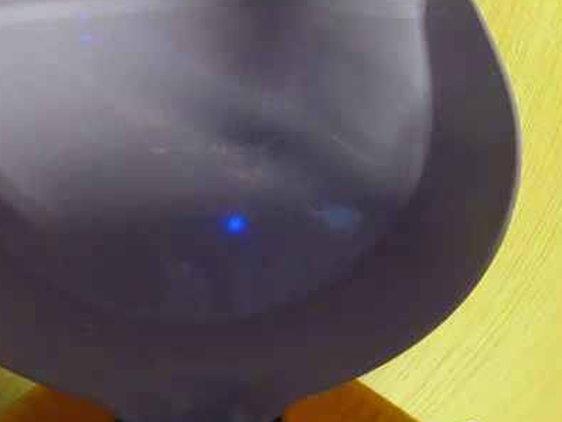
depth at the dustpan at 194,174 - 152 mm.
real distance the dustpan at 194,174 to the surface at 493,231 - 98 mm.
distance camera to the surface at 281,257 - 153 mm.
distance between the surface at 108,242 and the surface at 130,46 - 79 mm.
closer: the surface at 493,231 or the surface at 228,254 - The surface at 493,231.
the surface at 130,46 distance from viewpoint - 142 mm.
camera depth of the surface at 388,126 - 156 mm.
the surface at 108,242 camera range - 145 mm.
